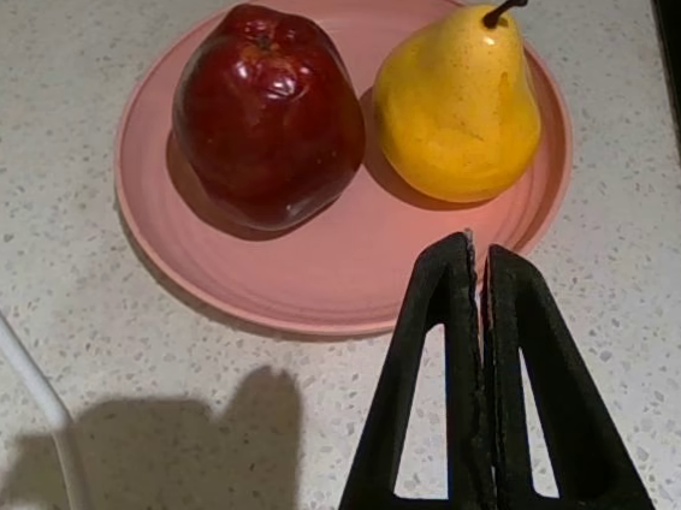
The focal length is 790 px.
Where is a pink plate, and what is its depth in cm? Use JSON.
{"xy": [308, 280], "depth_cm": 31.6}
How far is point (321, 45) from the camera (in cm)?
27.8
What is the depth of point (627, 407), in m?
0.302
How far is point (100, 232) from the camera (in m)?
0.331
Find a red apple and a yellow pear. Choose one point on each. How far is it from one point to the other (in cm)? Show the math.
Red apple: pixel (265, 106), depth ≈ 26.9 cm
Yellow pear: pixel (457, 116), depth ≈ 29.0 cm
Difference across the image ≈ 6.8 cm
Depth difference = 29.0 - 26.9 = 2.1 cm
Total distance = sqrt(difference across the image^2 + depth difference^2) = sqrt(6.8^2 + 2.1^2) = 7.1 cm
